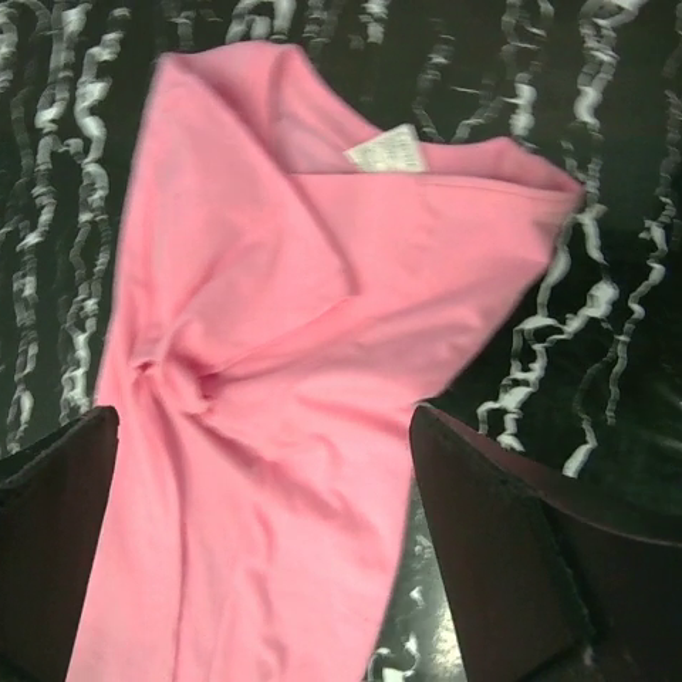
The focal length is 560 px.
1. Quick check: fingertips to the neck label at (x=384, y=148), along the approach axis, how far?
23.5 cm
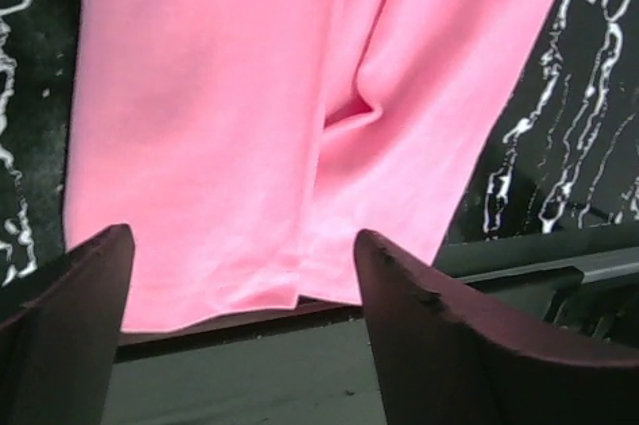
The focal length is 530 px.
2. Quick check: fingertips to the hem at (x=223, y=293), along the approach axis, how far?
3.3 cm
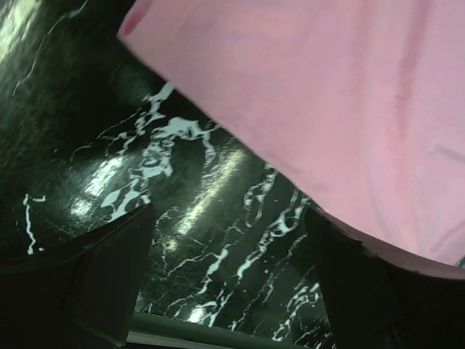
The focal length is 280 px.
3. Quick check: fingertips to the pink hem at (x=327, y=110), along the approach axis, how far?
11.3 cm
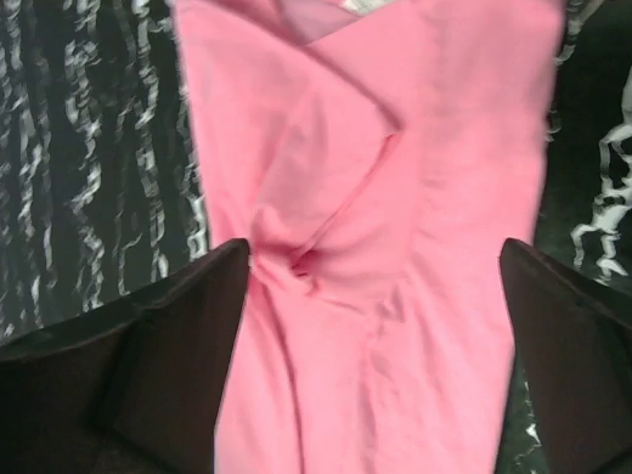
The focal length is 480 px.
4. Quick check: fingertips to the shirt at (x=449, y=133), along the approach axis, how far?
12.4 cm
